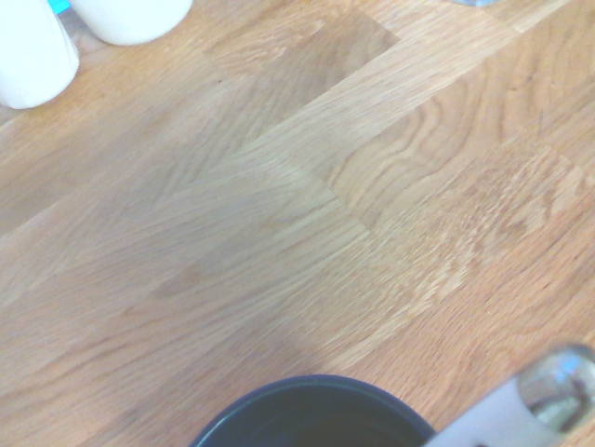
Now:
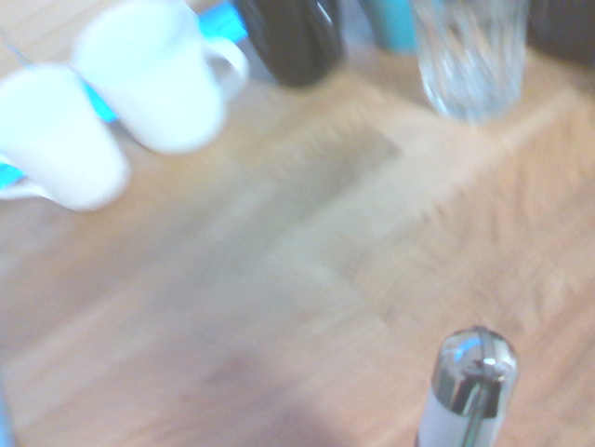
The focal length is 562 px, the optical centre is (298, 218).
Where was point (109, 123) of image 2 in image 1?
[60, 12]
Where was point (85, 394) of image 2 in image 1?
[17, 307]
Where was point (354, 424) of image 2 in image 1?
[327, 340]
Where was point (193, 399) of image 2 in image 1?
[142, 313]
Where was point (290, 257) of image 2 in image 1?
[261, 158]
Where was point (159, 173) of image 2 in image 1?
[114, 67]
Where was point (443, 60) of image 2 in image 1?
out of view
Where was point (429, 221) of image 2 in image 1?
[424, 115]
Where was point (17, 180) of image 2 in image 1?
out of view
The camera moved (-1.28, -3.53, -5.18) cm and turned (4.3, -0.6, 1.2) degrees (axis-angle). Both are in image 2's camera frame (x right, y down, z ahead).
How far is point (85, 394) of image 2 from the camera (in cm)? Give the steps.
Same point in image 1: (17, 307)
Lens distortion: small
With the camera's turn undone = (17, 307) rotated by (-4.3, 0.6, -1.2) degrees = (22, 356)
Shift in x = 22 − 85 = -63 px
Pixels from centre = 22 − 298 = -276 px
Depth = (focal length × move right − pixels from centre × move ahead) ÷ shift = (562 × (-1.28) − (-276) × (-5.18)) ÷ (-63) = (-719.36 − 1429.68) ÷ (-63) = -2149.04 ÷ (-63) = 34.1 cm
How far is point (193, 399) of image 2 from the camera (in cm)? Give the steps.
Same point in image 1: (142, 313)
Lens distortion: small
With the camera's turn undone = (142, 313) rotated by (-4.3, 0.6, -1.2) degrees = (148, 360)
Shift in x = 148 − 193 = -45 px
Pixels from centre = 148 − 298 = -150 px
Depth = (focal length × move right − pixels from centre × move ahead) ÷ shift = (562 × (-1.28) − (-150) × (-5.18)) ÷ (-45) = (-719.36 − 777) ÷ (-45) = -1496.36 ÷ (-45) = 33.3 cm
